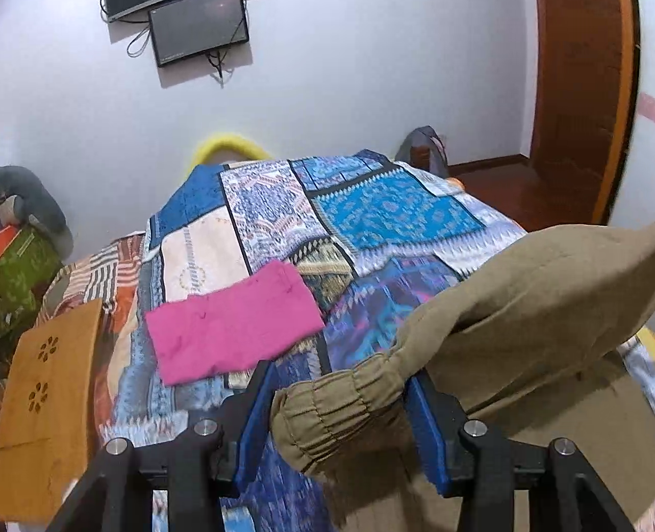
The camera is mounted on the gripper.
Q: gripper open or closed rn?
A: Open, jaws apart
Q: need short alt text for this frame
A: Gripper with khaki garment over a patchwork-covered bed
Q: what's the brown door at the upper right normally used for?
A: It closes off or opens the way between rooms.
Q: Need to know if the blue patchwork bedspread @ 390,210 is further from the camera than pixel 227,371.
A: yes
